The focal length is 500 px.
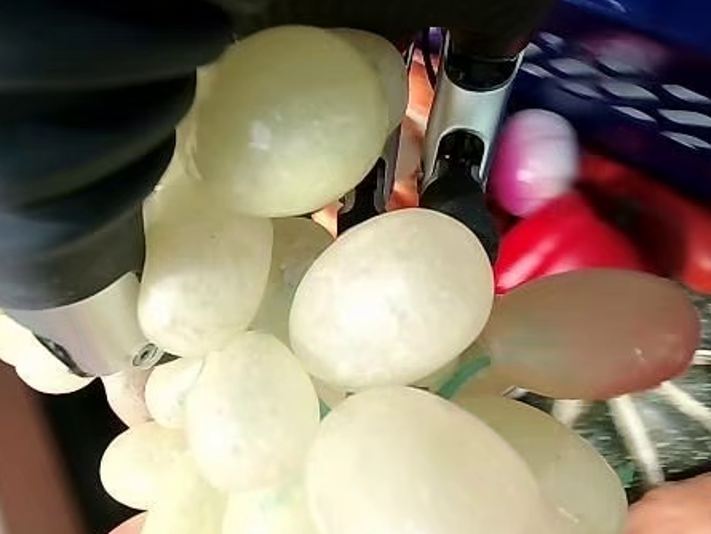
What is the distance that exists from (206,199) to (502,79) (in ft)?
0.214

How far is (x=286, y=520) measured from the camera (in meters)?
0.081

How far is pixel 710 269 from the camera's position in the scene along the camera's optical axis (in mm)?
295

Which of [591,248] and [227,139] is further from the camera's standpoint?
[591,248]

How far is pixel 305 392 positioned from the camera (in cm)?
8.5

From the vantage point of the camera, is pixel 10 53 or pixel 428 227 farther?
pixel 428 227

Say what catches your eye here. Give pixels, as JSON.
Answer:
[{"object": "grapes", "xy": [352, 413]}, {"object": "red pepper", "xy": [566, 245]}]

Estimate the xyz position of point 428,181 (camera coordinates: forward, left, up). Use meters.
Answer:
(0.123, -0.017, 0.020)

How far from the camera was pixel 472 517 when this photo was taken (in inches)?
2.75

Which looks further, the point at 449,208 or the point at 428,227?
the point at 449,208

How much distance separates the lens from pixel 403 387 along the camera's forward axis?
8.2 centimetres

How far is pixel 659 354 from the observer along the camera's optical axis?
115 mm

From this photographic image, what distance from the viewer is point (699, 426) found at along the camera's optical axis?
1.077ft

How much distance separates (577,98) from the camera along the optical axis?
28.7cm

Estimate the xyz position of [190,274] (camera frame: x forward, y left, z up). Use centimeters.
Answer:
(7.8, 2.5, -0.1)

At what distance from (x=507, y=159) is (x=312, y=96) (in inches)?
11.52

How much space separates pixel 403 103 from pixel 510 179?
0.900 ft

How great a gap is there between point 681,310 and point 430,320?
0.073 meters
